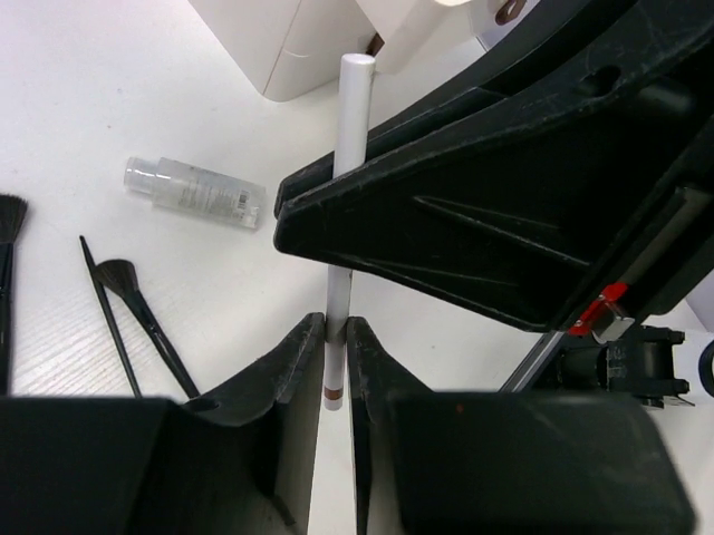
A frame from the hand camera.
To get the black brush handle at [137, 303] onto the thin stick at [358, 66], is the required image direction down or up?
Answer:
up
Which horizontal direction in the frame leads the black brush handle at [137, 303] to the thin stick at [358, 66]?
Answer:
right
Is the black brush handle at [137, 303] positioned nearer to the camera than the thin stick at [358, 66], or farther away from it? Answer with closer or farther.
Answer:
farther
